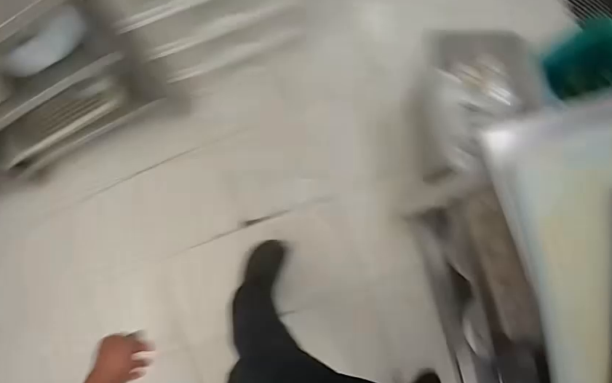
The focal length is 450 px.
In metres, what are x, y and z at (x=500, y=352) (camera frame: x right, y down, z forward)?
(0.410, 0.311, 0.816)

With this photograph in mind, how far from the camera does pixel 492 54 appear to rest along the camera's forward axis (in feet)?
3.465

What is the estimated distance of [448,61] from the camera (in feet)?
3.660

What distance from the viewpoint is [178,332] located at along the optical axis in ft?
4.208

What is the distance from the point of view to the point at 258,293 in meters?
1.215

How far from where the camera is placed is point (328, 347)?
1264 millimetres

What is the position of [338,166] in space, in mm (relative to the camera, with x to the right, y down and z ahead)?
(95, -74, 1331)

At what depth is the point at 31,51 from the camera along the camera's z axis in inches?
31.38

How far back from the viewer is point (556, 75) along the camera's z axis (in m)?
0.964

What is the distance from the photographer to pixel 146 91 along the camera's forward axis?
3.877 ft

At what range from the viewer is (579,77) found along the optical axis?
0.965m
